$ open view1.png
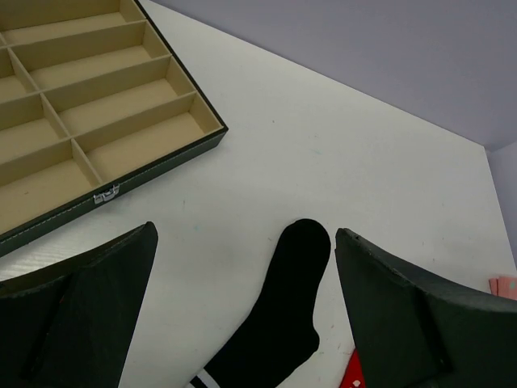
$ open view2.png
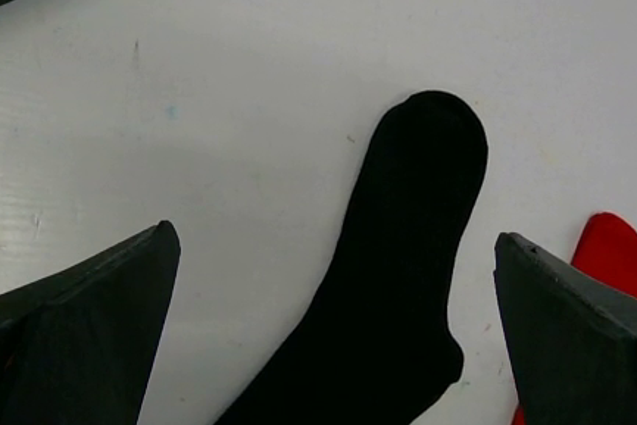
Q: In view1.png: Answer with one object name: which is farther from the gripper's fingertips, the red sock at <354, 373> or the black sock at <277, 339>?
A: the red sock
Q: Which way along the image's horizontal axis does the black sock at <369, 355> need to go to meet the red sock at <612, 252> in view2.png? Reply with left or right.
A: right
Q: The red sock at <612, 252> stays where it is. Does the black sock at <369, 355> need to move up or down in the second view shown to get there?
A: up
